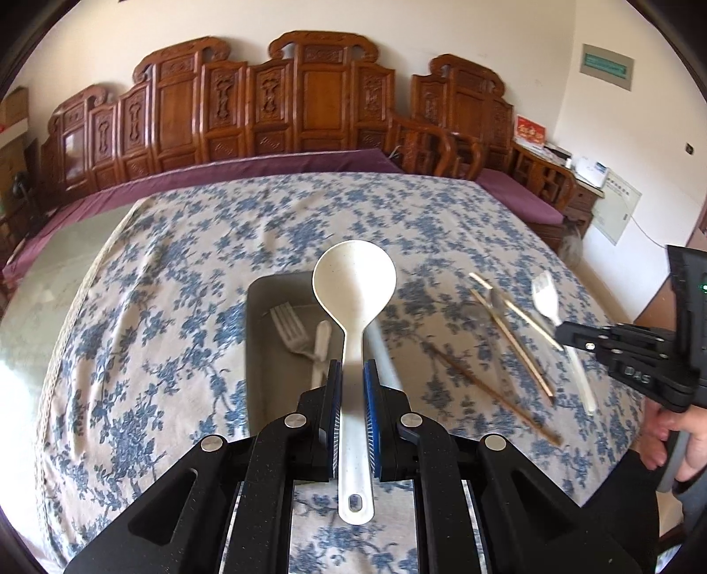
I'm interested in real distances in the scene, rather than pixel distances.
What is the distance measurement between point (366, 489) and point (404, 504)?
14.4 centimetres

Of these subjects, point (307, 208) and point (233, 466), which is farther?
point (307, 208)

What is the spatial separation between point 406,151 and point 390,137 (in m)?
0.21

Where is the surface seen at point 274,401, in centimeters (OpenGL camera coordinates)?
(-7.5, -9.6, -23.9)

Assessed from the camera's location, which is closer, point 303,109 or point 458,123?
point 303,109

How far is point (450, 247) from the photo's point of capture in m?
0.46

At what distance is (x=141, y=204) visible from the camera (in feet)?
1.59

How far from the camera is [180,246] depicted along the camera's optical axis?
0.39 meters

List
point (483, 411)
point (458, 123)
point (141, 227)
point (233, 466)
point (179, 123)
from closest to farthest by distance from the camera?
point (233, 466) < point (483, 411) < point (141, 227) < point (179, 123) < point (458, 123)

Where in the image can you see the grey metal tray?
[259,353]

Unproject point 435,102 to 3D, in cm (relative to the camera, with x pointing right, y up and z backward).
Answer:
(42.9, 104.0, -109.9)

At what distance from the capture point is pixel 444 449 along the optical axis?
0.214 ft

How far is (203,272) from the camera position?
1.152 ft

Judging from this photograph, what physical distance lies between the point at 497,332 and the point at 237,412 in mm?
328

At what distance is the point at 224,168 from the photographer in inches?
37.03

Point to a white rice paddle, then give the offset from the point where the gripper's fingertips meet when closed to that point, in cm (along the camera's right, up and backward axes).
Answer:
[354, 287], offset (0.1, 4.3, -3.9)

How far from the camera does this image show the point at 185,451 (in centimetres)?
18.8

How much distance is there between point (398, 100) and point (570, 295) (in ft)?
4.11

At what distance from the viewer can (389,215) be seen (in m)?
0.51
